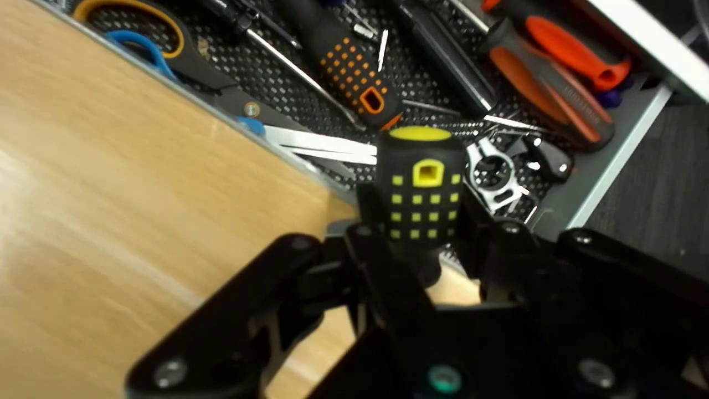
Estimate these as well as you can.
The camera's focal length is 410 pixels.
Input: Compare the depth of the screwdriver located at (422, 188) and the orange-dotted handle located at (346, 64); which is closer to the camera?
Output: The screwdriver.
Input: Compare the depth of the red-and-grey handle located at (553, 94) and the surface at (236, 262); which is closer to the camera?
Output: The surface at (236, 262).
Input: Compare the depth of the surface at (491, 329) and the surface at (530, 90); which is closer to the camera?
Output: The surface at (491, 329).
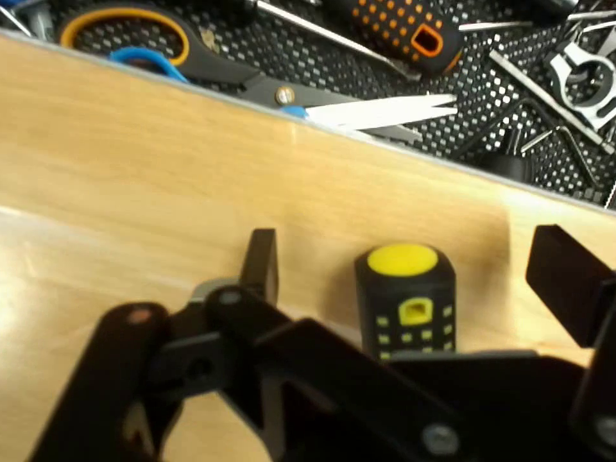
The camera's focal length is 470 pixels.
Input: Compare the depth of the surface at (328, 117) and the surface at (94, 187); which is closer to the camera?
Output: The surface at (94, 187).
Input: Compare the depth of the surface at (510, 35) and the surface at (155, 158); which is closer to the camera?
Output: The surface at (155, 158).
